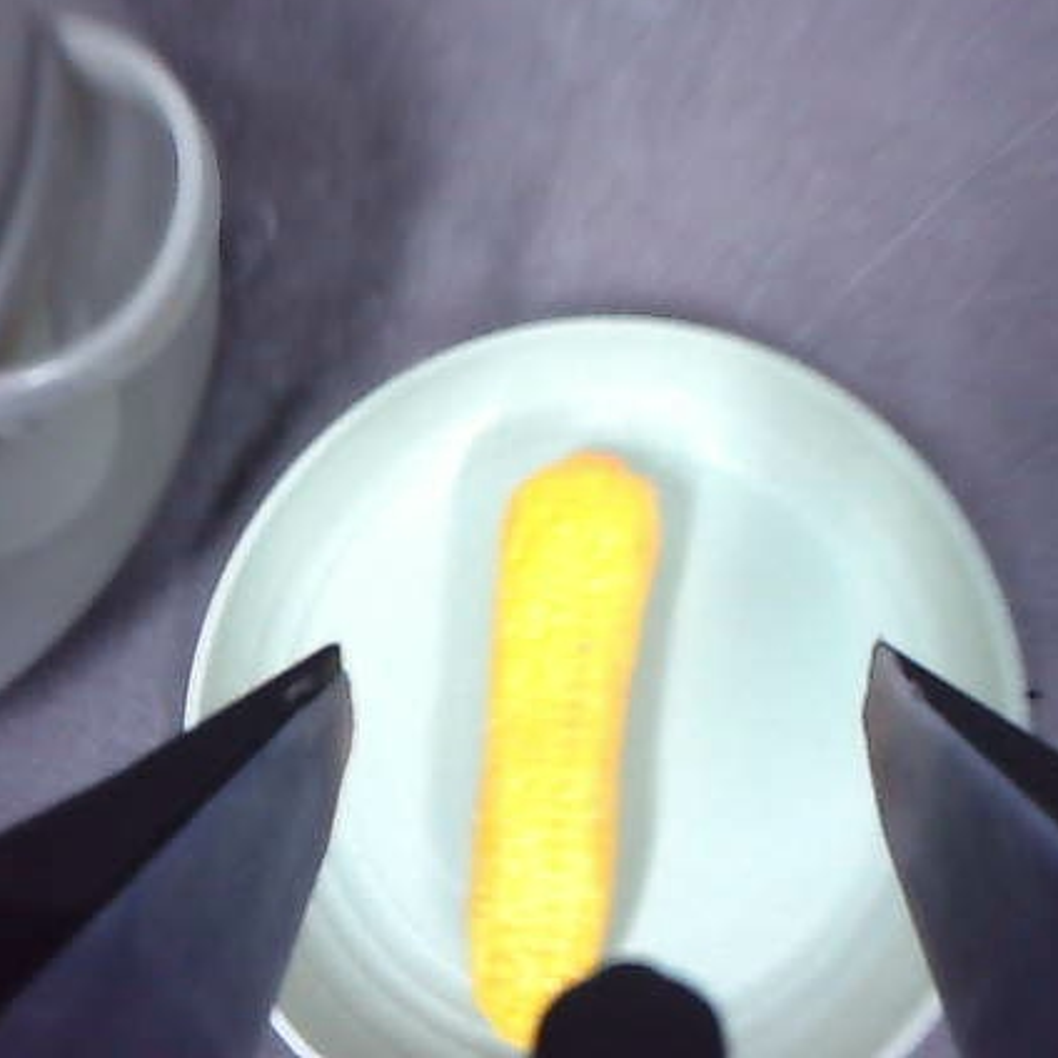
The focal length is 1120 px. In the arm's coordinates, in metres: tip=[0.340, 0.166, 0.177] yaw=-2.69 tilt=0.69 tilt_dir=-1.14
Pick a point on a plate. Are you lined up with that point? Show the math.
Plate: at (817, 540)
Where the gripper would land if lowered straight down: (594, 748)
Gap right in the picture: about 0.059 m
Gap up in the picture: about 0.055 m
Picture right, in the arm's axes = (cos(yaw), sin(yaw)) = (cos(-2.69), sin(-2.69)) = (-0.900, -0.436)
Picture up, in the arm's axes = (-sin(yaw), cos(yaw)) = (0.436, -0.900)
Move = gap right * picture right + gap up * picture up = 0.059 * (-0.900, -0.436) + 0.055 * (0.436, -0.900) = (-0.029, -0.075) m
New position = tip + move = (0.340, 0.166) + (-0.029, -0.075) = (0.311, 0.091) m
Length of the move = sqrt((-0.029)^2 + (-0.075)^2) = 0.080 m
Lined up (within 0.02 m)? 0.080 >= 0.02, so no
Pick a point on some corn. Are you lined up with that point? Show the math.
Corn: at (582, 520)
Where the gripper would land if lowered straight down: (594, 748)
Gap right in the picture: about -0.004 m
Gap up in the picture: about 0.052 m
Picture right, in the arm's axes = (cos(yaw), sin(yaw)) = (cos(-2.69), sin(-2.69)) = (-0.900, -0.436)
Picture up, in the arm's axes = (-sin(yaw), cos(yaw)) = (0.436, -0.900)
Move = gap right * picture right + gap up * picture up = -0.004 * (-0.900, -0.436) + 0.052 * (0.436, -0.900) = (0.026, -0.045) m
New position = tip + move = (0.340, 0.166) + (0.026, -0.045) = (0.366, 0.121) m
Length of the move = sqrt(0.026^2 + (-0.045)^2) = 0.052 m
Lined up (within 0.02 m)? 0.052 >= 0.02, so no
